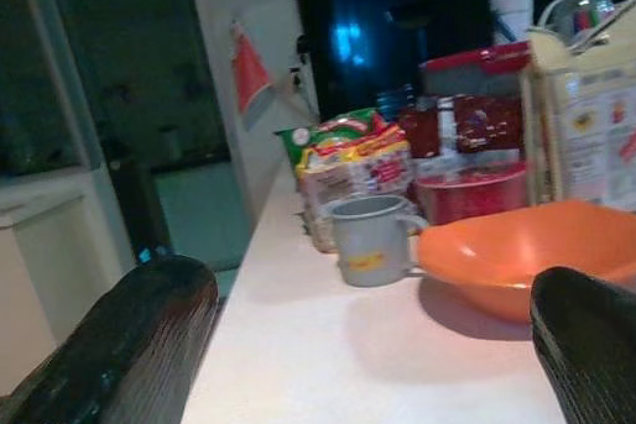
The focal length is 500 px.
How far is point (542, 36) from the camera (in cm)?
55.8
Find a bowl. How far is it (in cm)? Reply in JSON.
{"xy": [538, 255], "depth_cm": 45.7}
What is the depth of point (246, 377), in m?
0.389
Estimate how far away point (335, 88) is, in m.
0.767
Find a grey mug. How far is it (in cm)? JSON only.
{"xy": [368, 240], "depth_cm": 50.0}
